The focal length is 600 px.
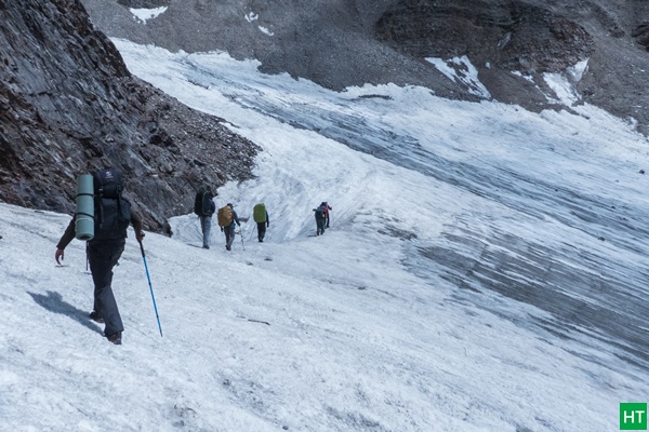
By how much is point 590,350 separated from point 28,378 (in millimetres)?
12570

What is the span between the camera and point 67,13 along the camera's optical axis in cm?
2188

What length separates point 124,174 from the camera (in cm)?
2002

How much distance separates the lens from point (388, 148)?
36094mm

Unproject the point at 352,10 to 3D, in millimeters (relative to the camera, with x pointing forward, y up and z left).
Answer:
(66750, 23052, -3086)

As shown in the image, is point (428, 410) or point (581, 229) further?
point (581, 229)

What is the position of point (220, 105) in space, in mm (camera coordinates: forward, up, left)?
(36125, 6713, 6320)

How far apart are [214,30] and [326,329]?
5038 centimetres

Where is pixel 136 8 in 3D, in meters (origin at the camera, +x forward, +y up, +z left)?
(54.19, 18.91, 17.04)

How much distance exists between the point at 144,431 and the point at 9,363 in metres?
1.18

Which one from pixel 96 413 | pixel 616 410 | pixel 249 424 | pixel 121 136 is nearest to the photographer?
pixel 96 413

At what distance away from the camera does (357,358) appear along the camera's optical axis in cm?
812

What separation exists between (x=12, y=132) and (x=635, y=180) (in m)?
37.2

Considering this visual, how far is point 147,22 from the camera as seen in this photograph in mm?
52344

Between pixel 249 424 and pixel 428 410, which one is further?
pixel 428 410

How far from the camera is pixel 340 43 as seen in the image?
5844 cm

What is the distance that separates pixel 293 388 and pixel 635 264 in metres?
20.7

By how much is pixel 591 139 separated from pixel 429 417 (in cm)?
4549

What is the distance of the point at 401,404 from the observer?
22.9ft

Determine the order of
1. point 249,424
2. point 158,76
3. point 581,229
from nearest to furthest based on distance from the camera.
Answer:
point 249,424
point 581,229
point 158,76

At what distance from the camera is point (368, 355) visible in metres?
8.42

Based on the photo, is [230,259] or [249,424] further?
[230,259]

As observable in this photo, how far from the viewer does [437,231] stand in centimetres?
2183
